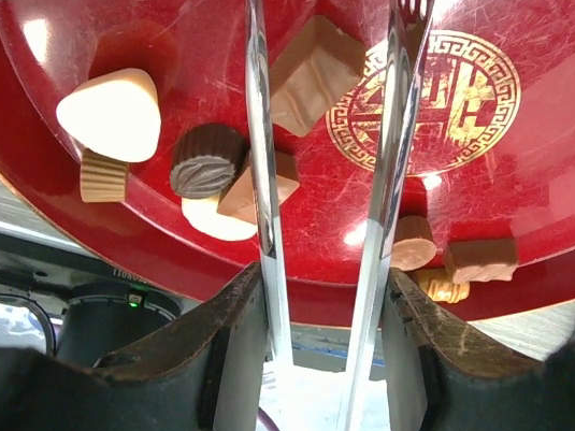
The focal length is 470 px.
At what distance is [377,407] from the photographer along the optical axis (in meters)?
0.539

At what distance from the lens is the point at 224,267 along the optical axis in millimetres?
264

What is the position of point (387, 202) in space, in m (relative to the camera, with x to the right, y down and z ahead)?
(0.025, -0.003, 0.115)

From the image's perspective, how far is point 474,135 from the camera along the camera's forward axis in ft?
0.579

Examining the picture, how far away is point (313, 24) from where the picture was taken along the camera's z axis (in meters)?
0.137

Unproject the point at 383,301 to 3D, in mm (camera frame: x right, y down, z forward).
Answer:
(26, 23, 124)

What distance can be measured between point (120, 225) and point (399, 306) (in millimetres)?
161

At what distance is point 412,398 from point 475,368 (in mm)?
21

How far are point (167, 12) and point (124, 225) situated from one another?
4.49 inches

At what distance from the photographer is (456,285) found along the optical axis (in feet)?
0.833

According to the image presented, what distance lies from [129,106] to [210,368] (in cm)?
10.2

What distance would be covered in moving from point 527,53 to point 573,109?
0.035 m

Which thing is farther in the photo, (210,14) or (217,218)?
(217,218)

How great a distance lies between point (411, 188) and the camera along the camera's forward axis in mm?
205

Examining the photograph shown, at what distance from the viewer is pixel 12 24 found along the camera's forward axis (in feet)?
0.491

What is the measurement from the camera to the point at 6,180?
0.570ft

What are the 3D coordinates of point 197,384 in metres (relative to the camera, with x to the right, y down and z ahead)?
(-0.013, 0.025, 0.069)

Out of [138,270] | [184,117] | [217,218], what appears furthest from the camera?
[138,270]

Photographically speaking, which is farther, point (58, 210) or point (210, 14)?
point (58, 210)

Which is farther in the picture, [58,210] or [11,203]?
[11,203]

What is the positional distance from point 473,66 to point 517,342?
0.298 metres

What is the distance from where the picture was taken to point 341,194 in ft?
0.689

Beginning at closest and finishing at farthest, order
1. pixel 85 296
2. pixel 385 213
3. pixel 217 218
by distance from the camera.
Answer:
pixel 385 213, pixel 217 218, pixel 85 296
